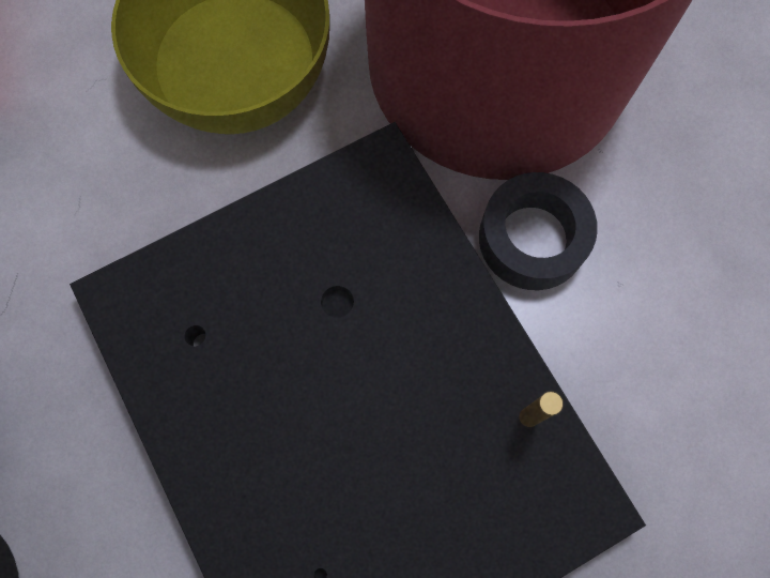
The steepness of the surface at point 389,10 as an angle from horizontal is 90 deg.
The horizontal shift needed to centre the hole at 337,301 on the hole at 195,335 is 64 millimetres.
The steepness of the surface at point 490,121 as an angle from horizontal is 90 deg.
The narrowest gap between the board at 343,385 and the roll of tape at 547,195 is 6 millimetres.
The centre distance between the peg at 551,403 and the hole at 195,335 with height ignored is 148 millimetres.
